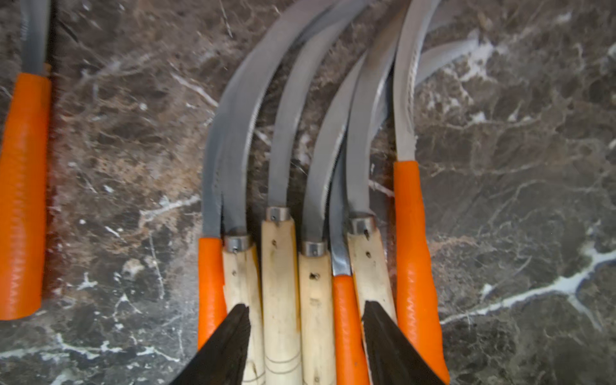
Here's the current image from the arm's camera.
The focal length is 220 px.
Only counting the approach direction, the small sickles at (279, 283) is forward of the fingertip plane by 1.1 in.
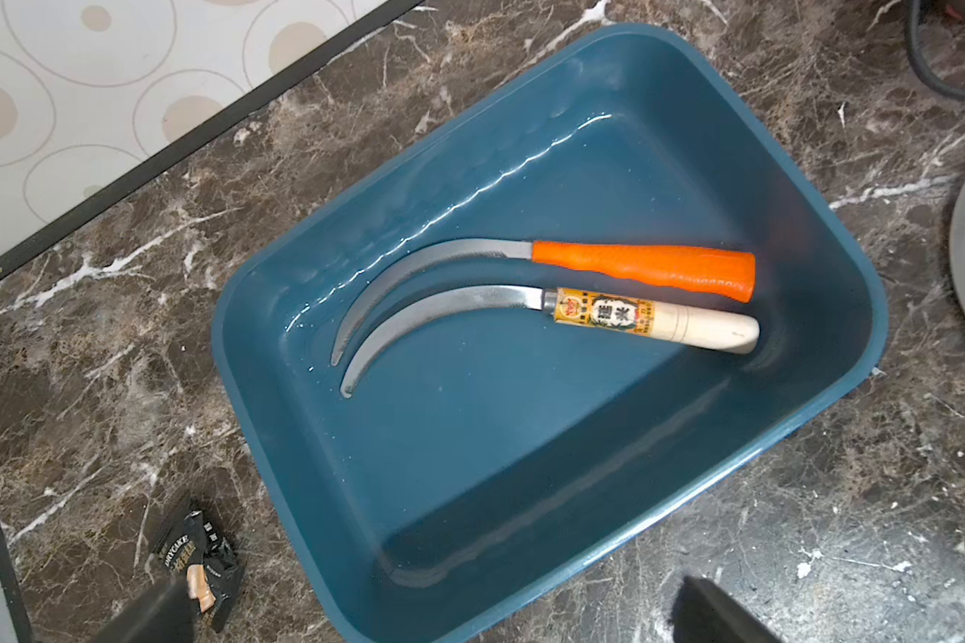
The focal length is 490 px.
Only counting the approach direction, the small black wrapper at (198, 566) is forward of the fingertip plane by 6.7 in.
